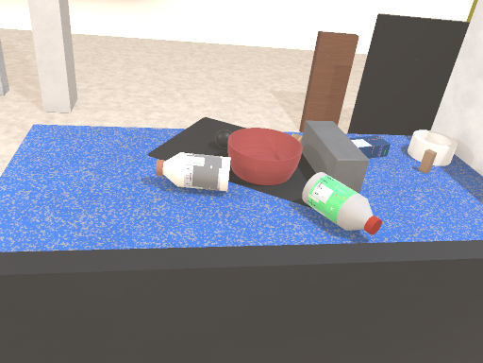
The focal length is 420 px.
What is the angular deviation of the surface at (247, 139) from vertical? About 9°
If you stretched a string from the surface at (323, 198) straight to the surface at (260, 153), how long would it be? About 0.25 m
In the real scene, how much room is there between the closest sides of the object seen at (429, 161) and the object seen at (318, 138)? About 0.19 m
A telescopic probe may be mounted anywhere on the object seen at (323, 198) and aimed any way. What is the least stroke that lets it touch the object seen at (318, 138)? About 0.03 m
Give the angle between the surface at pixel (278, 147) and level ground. About 76°
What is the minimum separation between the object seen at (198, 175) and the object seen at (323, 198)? About 0.14 m
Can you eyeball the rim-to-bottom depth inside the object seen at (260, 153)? About 0.06 m
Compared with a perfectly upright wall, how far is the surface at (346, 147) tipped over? About 90°
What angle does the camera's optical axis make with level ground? About 30°
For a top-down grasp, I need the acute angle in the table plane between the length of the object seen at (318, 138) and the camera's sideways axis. About 79°
